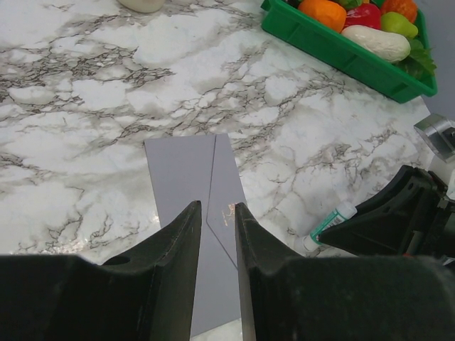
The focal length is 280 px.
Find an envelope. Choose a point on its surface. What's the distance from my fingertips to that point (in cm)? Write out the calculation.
Where the fingertips would meet: at (217, 209), depth ≈ 14.9 cm
Envelope: at (192, 168), depth ≈ 33.9 cm
Ahead = object depth - fingertip depth = 33.9 - 14.9 = 19.0 cm
Right of the fingertips ≈ -3.9 cm
Down from the fingertips ≈ -2.5 cm
Straight-line distance = √(ahead² + right² + down²) = √(19.0² + (-3.9)² + (-2.5)²) = 19.6 cm
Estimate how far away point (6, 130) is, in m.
0.273
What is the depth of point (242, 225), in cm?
10.7
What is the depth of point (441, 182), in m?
0.267
